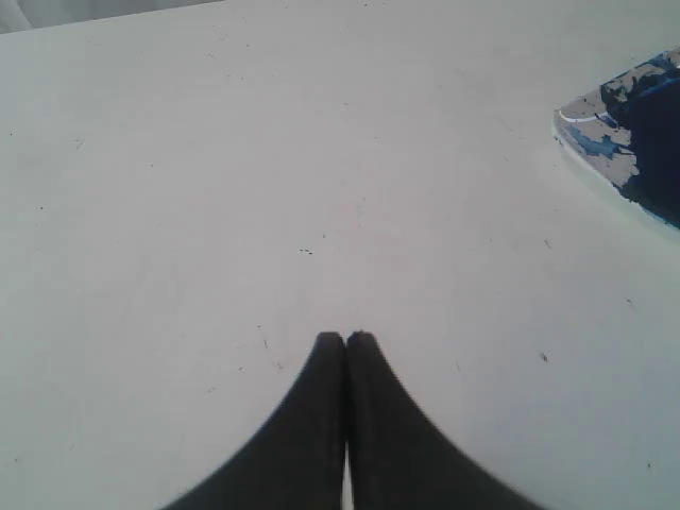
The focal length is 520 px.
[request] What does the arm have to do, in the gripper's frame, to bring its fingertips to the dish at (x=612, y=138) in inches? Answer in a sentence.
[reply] The move is 6.9in to the right, 0.3in up and 9.4in forward.
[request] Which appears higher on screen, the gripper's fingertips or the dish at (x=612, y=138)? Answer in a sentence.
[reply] In the picture, the dish at (x=612, y=138) appears higher than the gripper's fingertips.
